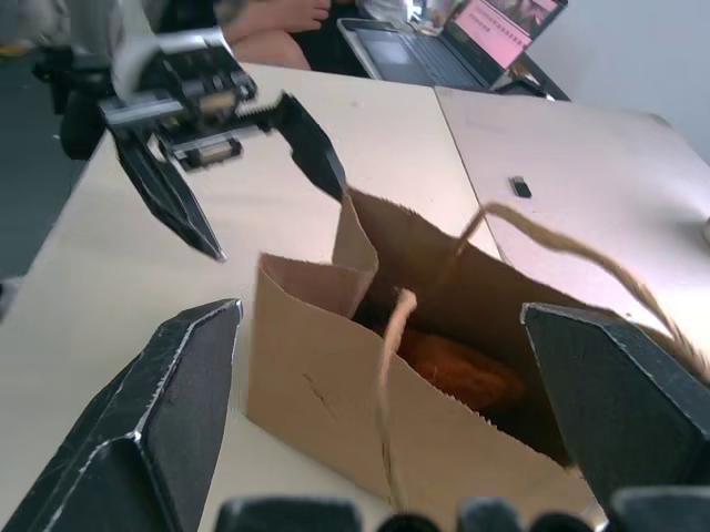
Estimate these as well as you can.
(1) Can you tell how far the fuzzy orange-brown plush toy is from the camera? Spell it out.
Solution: Twenty-two centimetres
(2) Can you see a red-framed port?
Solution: Nope
